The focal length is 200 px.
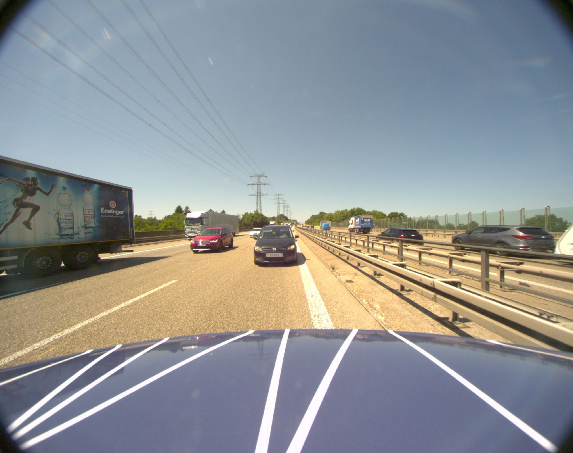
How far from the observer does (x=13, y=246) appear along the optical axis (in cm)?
626

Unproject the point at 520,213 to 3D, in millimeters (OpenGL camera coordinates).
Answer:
(24122, 1624, -20862)

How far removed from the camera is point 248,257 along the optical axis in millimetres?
11306

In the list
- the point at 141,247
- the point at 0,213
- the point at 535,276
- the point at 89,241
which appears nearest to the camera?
the point at 535,276

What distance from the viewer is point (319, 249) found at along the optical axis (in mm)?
13392

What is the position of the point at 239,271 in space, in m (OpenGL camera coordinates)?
(-1.84, -1.63, -7.69)

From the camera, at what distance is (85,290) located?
5.85 m

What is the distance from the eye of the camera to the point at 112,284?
6350mm

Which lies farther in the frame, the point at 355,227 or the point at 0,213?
the point at 355,227

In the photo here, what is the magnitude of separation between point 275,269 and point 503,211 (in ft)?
96.8

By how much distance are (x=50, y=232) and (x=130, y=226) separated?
362 cm

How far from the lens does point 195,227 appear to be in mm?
26607

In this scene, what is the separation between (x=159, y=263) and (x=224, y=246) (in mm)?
4527

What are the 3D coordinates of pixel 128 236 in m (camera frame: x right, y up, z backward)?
(-8.47, -0.40, -10.71)

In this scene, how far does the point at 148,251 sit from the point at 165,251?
51.7 inches

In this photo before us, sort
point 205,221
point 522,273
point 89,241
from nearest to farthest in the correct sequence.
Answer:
point 522,273, point 89,241, point 205,221

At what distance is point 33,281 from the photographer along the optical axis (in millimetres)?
6807

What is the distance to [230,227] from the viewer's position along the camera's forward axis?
122ft

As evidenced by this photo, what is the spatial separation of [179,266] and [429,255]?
393 inches

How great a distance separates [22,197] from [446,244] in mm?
16899

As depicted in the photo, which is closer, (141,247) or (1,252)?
(1,252)

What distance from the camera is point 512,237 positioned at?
10.3m
